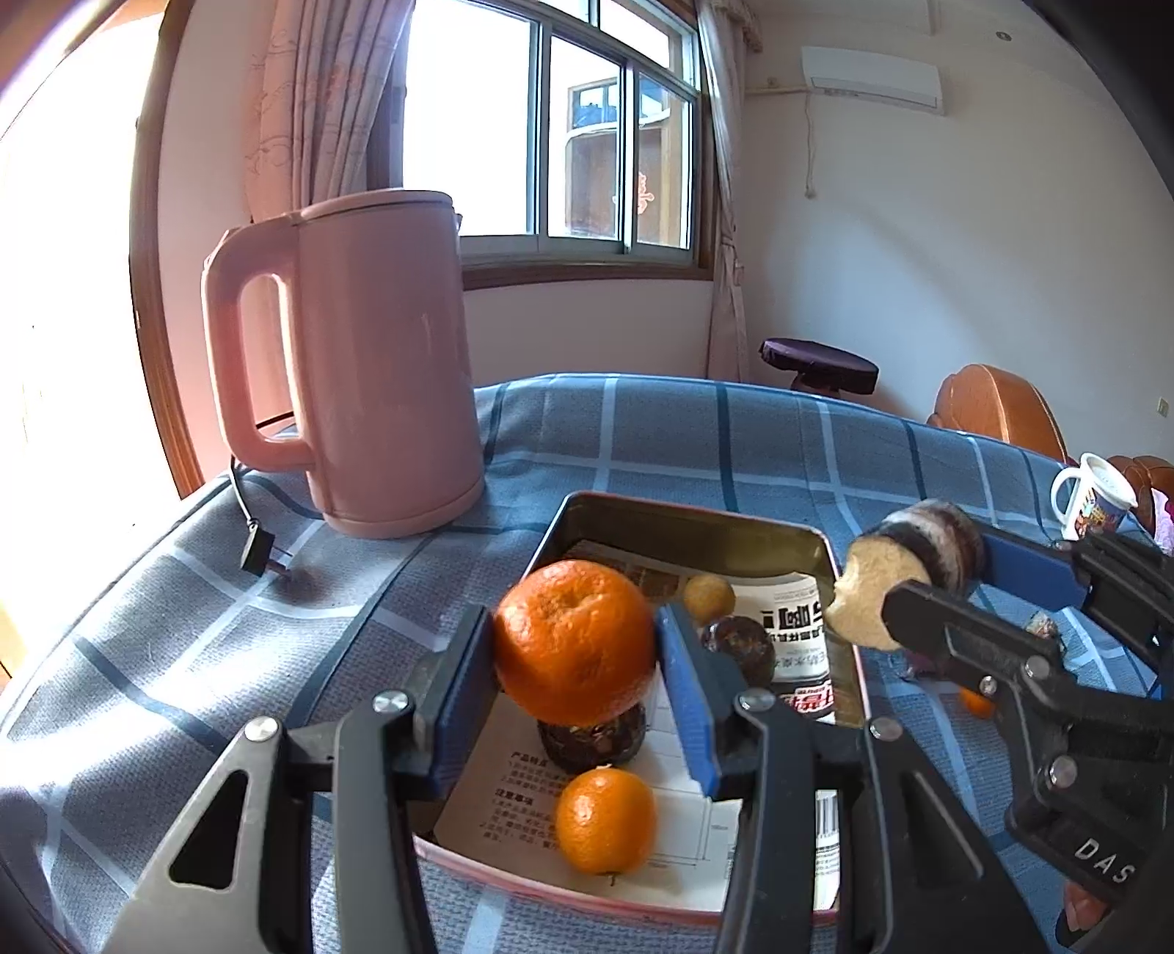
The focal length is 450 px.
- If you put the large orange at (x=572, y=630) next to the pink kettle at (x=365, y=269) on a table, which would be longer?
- The pink kettle.
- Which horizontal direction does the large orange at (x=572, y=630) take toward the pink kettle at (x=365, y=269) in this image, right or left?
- Left.
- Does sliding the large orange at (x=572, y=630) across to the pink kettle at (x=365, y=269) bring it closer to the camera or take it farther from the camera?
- Farther.
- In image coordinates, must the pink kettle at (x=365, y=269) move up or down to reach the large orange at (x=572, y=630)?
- Down.
